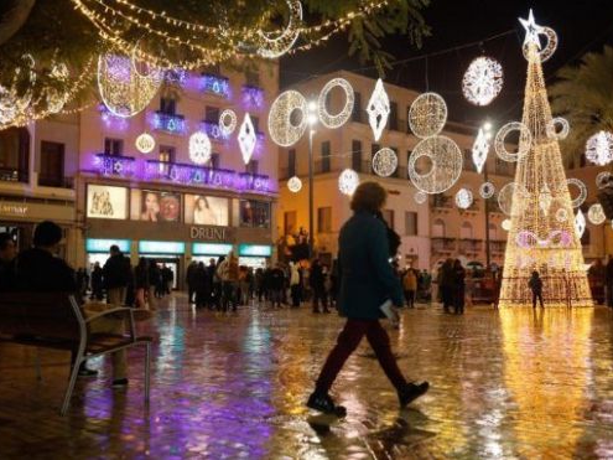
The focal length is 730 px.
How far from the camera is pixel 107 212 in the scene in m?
36.8

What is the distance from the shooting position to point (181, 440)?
4739 mm

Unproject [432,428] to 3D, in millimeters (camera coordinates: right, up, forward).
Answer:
(882, -1383, 5090)

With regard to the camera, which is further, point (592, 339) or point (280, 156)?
point (280, 156)

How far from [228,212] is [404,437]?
3738 cm

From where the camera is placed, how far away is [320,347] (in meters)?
10.8

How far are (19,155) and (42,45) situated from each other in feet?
78.6

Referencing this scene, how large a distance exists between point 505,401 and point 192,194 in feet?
115

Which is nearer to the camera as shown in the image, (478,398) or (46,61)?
(478,398)

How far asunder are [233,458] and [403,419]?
5.17ft

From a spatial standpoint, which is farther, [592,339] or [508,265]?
[508,265]

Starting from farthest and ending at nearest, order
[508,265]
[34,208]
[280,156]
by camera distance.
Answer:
[280,156]
[34,208]
[508,265]

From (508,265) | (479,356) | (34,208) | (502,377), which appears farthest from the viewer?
(34,208)

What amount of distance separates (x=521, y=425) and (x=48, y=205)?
32180 millimetres

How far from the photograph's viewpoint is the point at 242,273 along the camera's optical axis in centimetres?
2501

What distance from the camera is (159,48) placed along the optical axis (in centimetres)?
1093

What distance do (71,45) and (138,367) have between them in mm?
5096

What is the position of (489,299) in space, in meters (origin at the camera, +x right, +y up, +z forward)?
(6.79, -2.57, 26.99)

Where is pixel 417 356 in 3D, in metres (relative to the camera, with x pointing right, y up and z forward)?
(1.47, -1.67, 9.65)

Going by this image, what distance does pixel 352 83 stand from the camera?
1793 inches

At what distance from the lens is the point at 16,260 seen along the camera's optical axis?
7061mm

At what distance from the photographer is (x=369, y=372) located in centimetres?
788

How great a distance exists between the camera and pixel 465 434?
4.90 m
